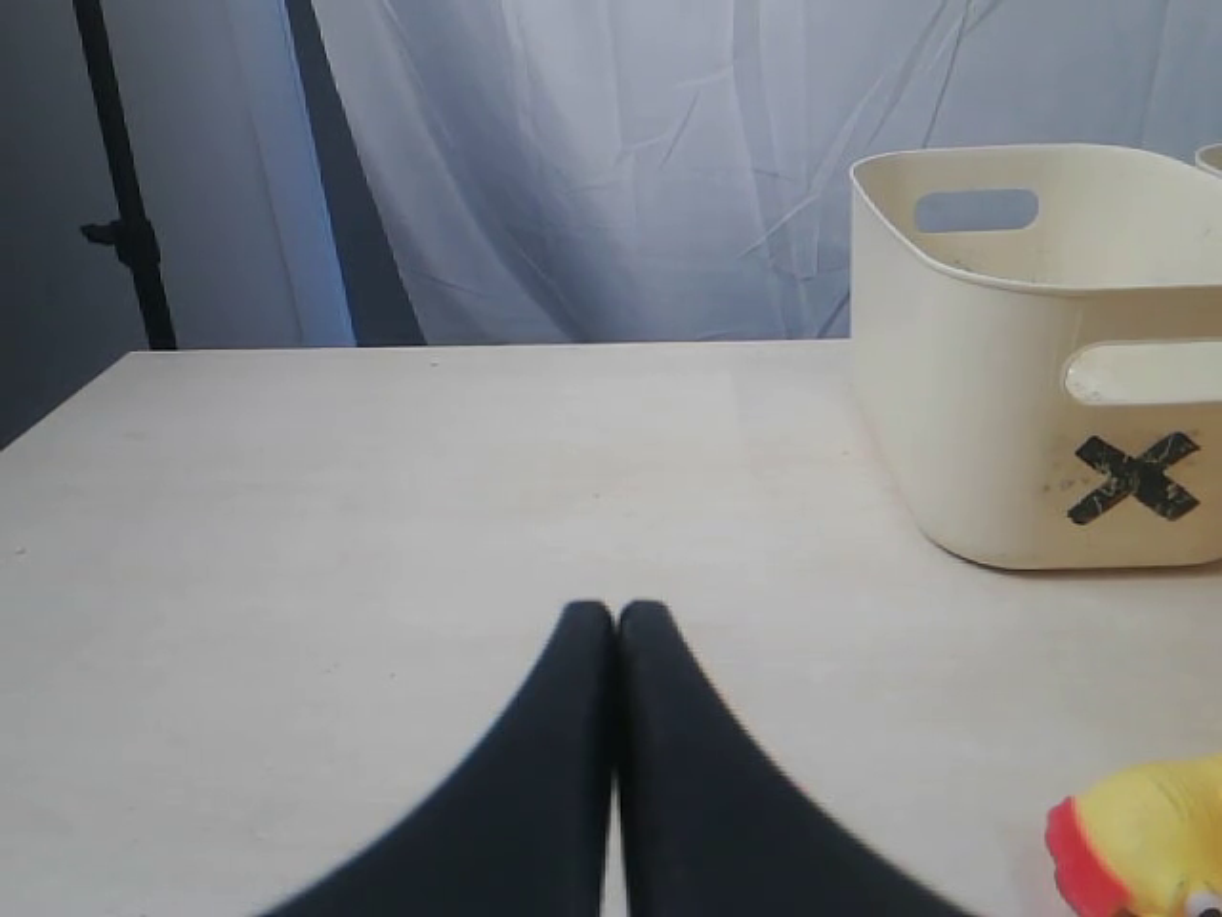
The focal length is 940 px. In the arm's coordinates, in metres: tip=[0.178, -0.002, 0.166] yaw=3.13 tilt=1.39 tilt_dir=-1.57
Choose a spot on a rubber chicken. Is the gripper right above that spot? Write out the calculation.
Rubber chicken: pixel (1135, 841)
Going straight down, the gripper lands: below the image
Gap right in the image ≈ 0.149 m
Gap up in the image ≈ 0.089 m
Image right, in the arm's axes = (cos(yaw), sin(yaw)) = (cos(3.13), sin(3.13)) = (-1.000, 0.012)
Image up, in the arm's axes = (-sin(yaw), cos(yaw)) = (-0.012, -1.000)
Move = gap right × image right + gap up × image up = 0.149 × (-1.000, 0.012) + 0.089 × (-0.012, -1.000) = (-0.150, -0.087) m
Goal = tip + move = (0.178, -0.002) + (-0.150, -0.087) = (0.028, -0.089) m
Length of the move = √((-0.150)² + (-0.087)²) = 0.173 m
Lined up (within 0.02 m)? 0.173 ≥ 0.02, so no
